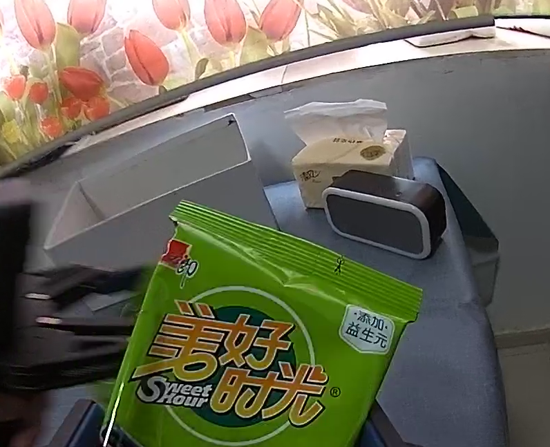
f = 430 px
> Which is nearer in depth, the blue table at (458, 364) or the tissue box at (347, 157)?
the blue table
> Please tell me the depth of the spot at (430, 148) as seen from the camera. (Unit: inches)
approximately 27 in
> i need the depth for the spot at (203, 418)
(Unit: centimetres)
approximately 10 cm
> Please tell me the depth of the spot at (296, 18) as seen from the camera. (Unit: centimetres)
approximately 57 cm
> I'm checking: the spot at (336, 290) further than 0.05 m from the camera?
yes
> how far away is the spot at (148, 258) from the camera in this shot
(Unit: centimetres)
approximately 52 cm
